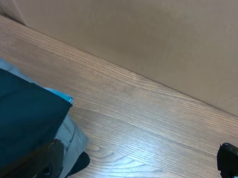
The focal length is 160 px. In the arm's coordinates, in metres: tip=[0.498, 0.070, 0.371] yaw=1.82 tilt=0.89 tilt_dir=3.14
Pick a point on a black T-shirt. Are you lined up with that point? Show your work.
Black T-shirt: pixel (10, 120)
Going straight down, the gripper lands at: (99, 157)
Gap right in the picture ≈ -0.163 m
Gap up in the picture ≈ 0.053 m
Picture right, in the arm's axes = (cos(yaw), sin(yaw)) = (cos(1.82), sin(1.82)) = (-0.247, 0.969)
Picture up, in the arm's axes = (-sin(yaw), cos(yaw)) = (-0.969, -0.247)
Move = gap right × picture right + gap up × picture up = -0.163 × (-0.247, 0.969) + 0.053 × (-0.969, -0.247) = (-0.011, -0.171) m
New position = tip + move = (0.498, 0.070) + (-0.011, -0.171) = (0.487, -0.101) m
Length of the move = √((-0.011)² + (-0.171)²) = 0.171 m
Lined up (within 0.02 m)? 0.171 ≥ 0.02, so no
